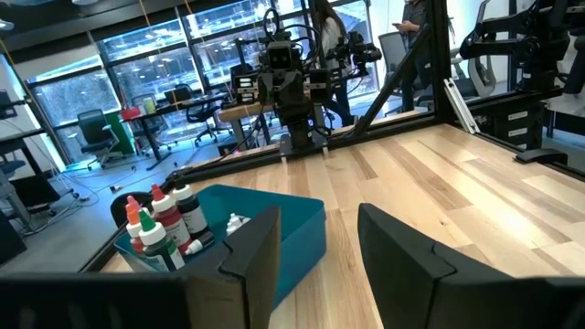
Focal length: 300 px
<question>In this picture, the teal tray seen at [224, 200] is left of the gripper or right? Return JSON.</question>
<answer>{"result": "left"}</answer>
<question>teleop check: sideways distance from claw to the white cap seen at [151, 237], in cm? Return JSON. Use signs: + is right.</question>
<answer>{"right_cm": -17.9}</answer>
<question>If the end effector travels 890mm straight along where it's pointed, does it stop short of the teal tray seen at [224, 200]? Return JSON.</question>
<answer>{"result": false}</answer>
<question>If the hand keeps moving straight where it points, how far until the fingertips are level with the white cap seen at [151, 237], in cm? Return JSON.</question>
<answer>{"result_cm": 19.9}</answer>
